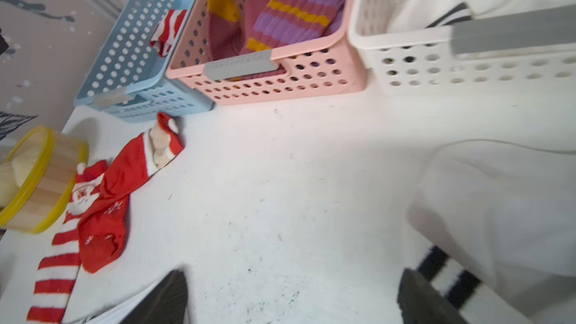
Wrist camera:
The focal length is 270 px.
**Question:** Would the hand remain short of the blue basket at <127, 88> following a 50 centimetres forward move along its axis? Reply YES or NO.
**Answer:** NO

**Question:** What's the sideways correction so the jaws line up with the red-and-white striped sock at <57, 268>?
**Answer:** 32.0 centimetres left

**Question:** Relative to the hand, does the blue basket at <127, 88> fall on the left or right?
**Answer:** left

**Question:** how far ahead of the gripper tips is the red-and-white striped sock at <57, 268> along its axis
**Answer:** 18.5 centimetres

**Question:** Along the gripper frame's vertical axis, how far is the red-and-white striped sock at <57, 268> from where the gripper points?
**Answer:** 23.5 centimetres down

